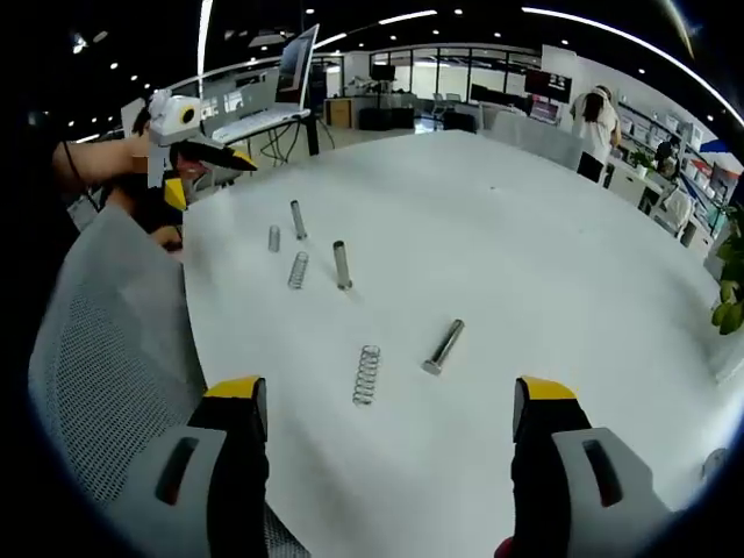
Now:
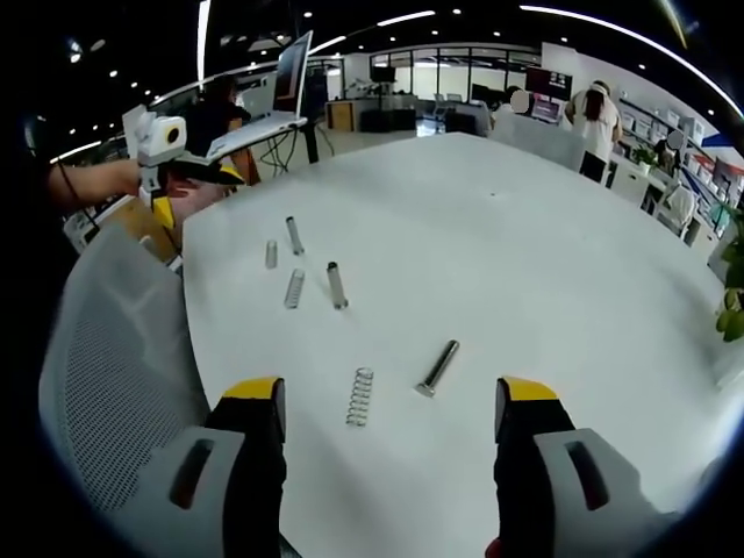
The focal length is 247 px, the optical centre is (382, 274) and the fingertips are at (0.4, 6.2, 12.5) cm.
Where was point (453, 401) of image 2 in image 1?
[459, 380]
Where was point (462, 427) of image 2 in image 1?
[468, 407]
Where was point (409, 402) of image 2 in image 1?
[416, 379]
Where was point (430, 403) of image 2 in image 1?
[436, 381]
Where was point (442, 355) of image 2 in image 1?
[447, 334]
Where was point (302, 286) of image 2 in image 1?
[306, 268]
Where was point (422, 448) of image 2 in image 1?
[430, 423]
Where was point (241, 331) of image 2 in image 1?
[244, 312]
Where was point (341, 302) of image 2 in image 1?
[345, 283]
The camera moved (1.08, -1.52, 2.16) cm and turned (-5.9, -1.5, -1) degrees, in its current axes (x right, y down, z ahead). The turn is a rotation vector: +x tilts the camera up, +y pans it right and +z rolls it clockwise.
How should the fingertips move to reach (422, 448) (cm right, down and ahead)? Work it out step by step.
In image 1: (430, 423)
Lens distortion: too large to triangulate
Estimated depth ≈ 15.6 cm
Right of the camera ≈ 3.1 cm
Down from the camera ≈ 13.6 cm
From the fingertips = (right, down, depth) - fingertips = (3.1, 13.6, 15.6) - (0.4, 6.2, 12.5) = (2.7, 7.4, 3.1) cm
Between the fingers? no
